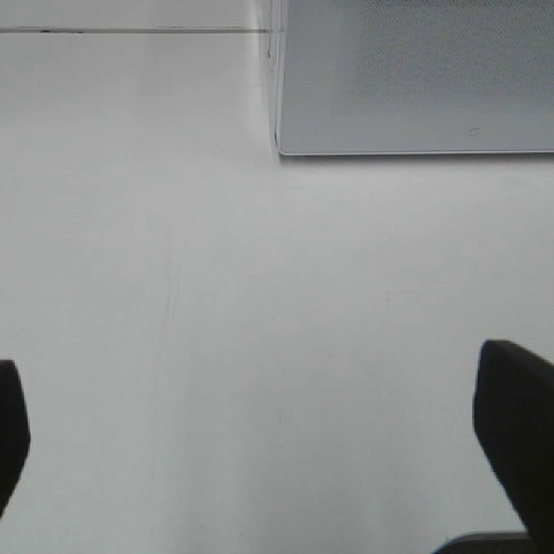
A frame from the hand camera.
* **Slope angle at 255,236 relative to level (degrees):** 0
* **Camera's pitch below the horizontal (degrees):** 51
